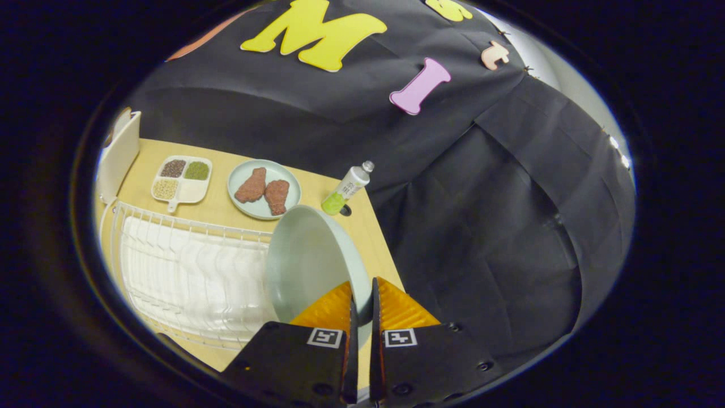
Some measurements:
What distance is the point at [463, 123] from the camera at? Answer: 73.6 cm
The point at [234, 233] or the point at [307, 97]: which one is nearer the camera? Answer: the point at [234, 233]
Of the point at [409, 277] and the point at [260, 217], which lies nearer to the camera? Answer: the point at [260, 217]
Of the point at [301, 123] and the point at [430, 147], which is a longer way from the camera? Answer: the point at [430, 147]
